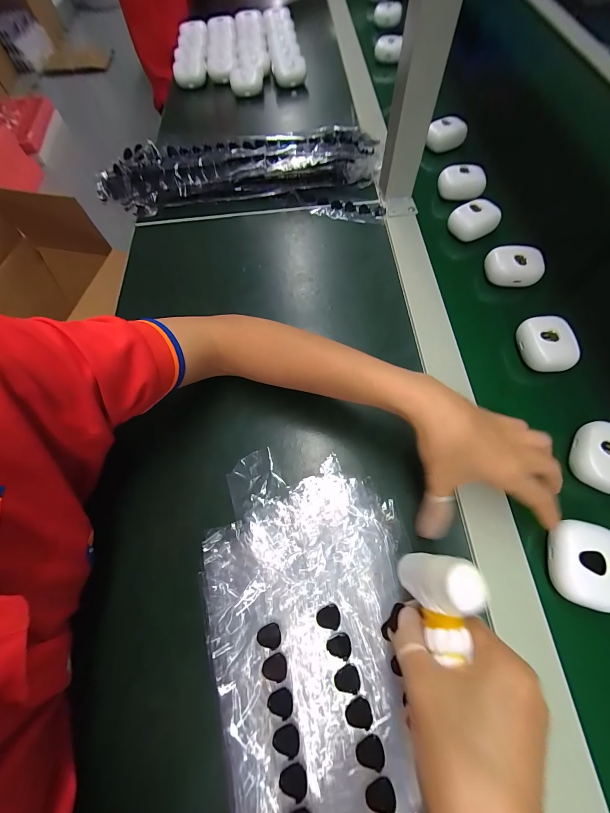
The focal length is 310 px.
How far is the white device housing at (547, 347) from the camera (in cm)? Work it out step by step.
Endpoints: (516, 344), (579, 344)
Actual size ≈ 6.4 cm
Size in pixels = 579 - 516 = 63 px
Distance = focal length × actual size / size in pixels = 310 × 6.4 / 63 = 31.5 cm
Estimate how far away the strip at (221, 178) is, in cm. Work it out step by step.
Endpoints: (96, 188), (378, 147)
Actual size ≈ 39.7 cm
Size in pixels = √((378 - 96)² + (188 - 147)²) = 285 px
Distance = focal length × actual size / size in pixels = 310 × 39.7 / 285 = 43.2 cm
